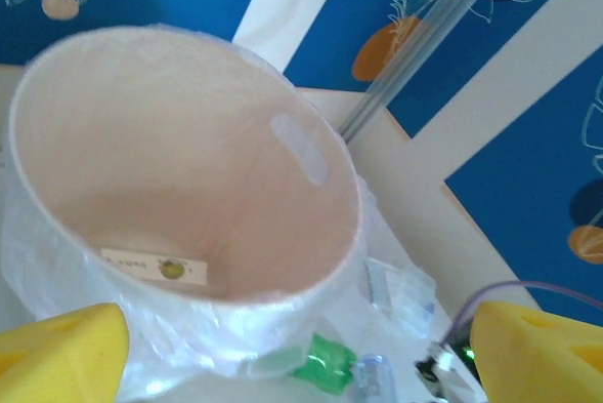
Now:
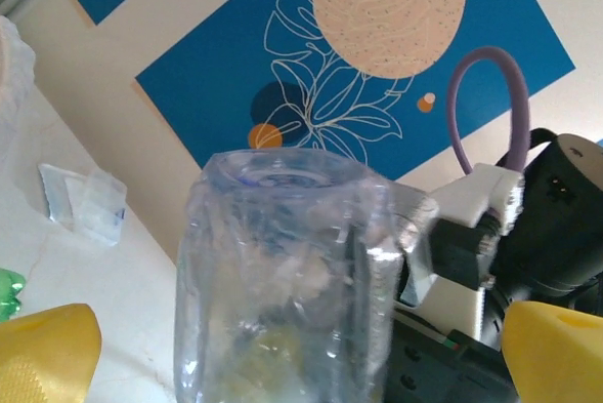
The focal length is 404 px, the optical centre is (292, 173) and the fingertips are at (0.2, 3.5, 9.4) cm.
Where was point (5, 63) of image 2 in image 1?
[360, 210]
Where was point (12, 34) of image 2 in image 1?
[363, 188]
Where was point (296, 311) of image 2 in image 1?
out of view
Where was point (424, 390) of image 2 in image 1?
out of view
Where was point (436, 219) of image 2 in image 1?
out of view
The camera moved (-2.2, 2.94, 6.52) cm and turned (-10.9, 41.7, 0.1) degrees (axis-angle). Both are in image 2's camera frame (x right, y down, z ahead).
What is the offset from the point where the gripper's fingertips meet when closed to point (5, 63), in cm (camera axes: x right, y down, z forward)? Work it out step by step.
Same point in image 1: (360, 210)
Lens distortion: small
Corrected for the turn = (360, 210) rotated by (10.9, -41.7, -0.1) degrees = (37, 129)
Disparity in y = 129 − 63 = 66 px
Pixels from centre = 129 − 173 = -44 px
Depth = (focal length × move down − pixels from centre × move ahead) / disparity = (404 × 2.94 − (-44) × 6.52) / 66 = (1187.76 − (-286.88)) / 66 = 1474.64 / 66 = 22.3 cm
Right of the camera ≈ -16.0 cm
Down from the camera ≈ -6.2 cm
Offset = (right, down, depth) − fingertips = (-16.0, -6.2, 22.3) − (0.2, 3.5, 9.4) = (-16.2, -9.7, 12.9) cm
Would the fingertips close on that exact spot? no
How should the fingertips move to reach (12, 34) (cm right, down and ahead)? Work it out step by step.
Same point in image 1: (363, 188)
Lens distortion: small
Corrected for the turn = (363, 188) rotated by (10.9, -41.7, -0.1) degrees = (40, 103)
Disparity in y = 103 − 34 = 69 px
Pixels from centre = 103 − 173 = -70 px
Depth = (focal length × move down − pixels from centre × move ahead) / disparity = (404 × 2.94 − (-70) × 6.52) / 69 = (1187.76 − (-456.4)) / 69 = 1644.16 / 69 = 23.8 cm
Right of the camera ≈ -16.7 cm
Down from the camera ≈ -8.4 cm
Offset = (right, down, depth) − fingertips = (-16.7, -8.4, 23.8) − (0.2, 3.5, 9.4) = (-16.9, -11.9, 14.4) cm
Would the fingertips close on that exact spot? no
